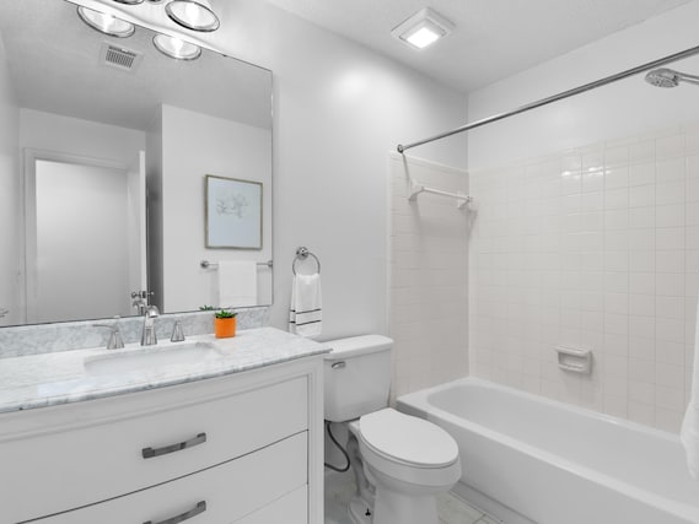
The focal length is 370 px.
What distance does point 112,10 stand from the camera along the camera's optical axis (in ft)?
4.48

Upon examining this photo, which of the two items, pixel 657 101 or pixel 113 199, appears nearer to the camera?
pixel 113 199

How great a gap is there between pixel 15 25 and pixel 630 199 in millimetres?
2715

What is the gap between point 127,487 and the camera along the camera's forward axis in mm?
891

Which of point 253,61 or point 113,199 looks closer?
point 113,199

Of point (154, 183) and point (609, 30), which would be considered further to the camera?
point (609, 30)

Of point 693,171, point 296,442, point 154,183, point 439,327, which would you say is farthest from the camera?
point 439,327

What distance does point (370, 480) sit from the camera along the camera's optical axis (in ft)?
5.46

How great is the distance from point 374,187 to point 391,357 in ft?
3.22

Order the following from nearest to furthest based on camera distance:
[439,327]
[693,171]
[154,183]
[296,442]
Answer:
1. [296,442]
2. [154,183]
3. [693,171]
4. [439,327]

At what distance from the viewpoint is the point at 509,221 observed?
244cm

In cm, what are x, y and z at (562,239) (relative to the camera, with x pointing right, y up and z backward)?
(127, 13, -218)

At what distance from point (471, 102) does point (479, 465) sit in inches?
93.5

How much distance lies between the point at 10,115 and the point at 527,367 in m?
2.75

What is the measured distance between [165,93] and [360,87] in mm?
1045

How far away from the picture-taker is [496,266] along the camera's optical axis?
2493 millimetres

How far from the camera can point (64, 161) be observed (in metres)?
1.27

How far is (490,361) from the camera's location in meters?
2.51

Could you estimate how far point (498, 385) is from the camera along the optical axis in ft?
8.02

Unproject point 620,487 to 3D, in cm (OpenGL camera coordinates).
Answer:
(100, -84, -135)

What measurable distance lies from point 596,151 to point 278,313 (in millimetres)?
1952

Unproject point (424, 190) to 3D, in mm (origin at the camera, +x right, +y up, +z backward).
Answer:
(460, 437, -2238)

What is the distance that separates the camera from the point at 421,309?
7.66 feet
